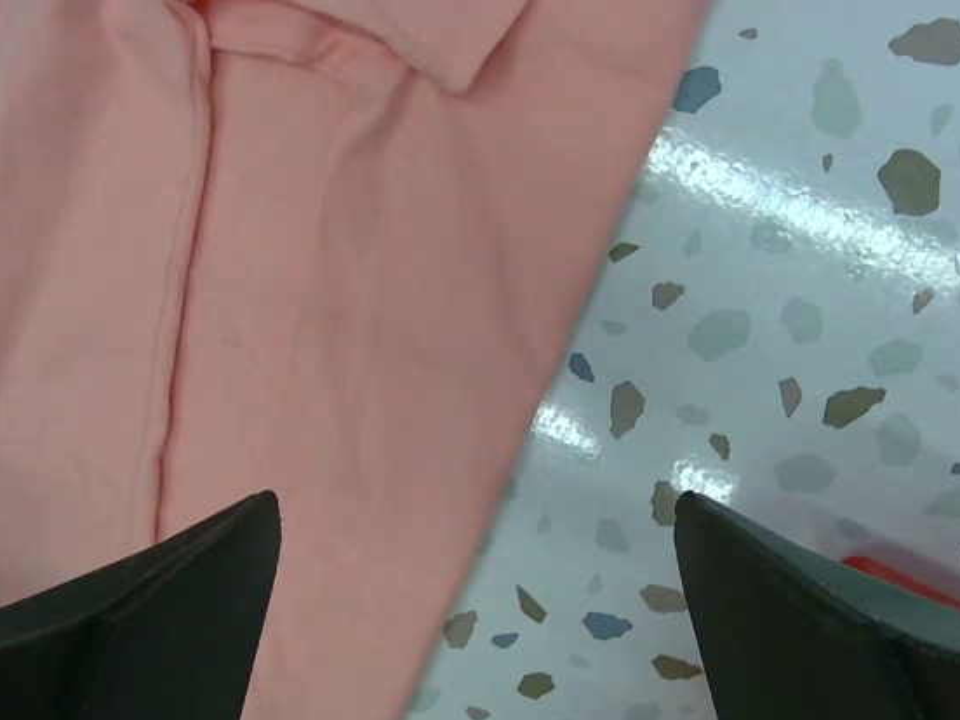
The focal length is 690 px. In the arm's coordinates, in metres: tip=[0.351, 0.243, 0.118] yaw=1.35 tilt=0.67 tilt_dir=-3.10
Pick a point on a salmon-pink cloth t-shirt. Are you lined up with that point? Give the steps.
Salmon-pink cloth t-shirt: pixel (277, 244)
Where the gripper would land if lowered straight down: (536, 411)
Error right in the image ≈ -0.096 m
Error up in the image ≈ 0.059 m
Image right, in the arm's axes = (cos(yaw), sin(yaw)) = (cos(1.35), sin(1.35)) = (0.219, 0.976)
Image up, in the arm's axes = (-sin(yaw), cos(yaw)) = (-0.976, 0.219)
Move = error right · image right + error up · image up = -0.096 · (0.219, 0.976) + 0.059 · (-0.976, 0.219) = (-0.079, -0.081) m
Target = tip + move = (0.351, 0.243) + (-0.079, -0.081) = (0.272, 0.162) m
Distance to move = √((-0.079)² + (-0.081)²) = 0.113 m
Lined up (within 0.02 m)? 0.113 ≥ 0.02, so no
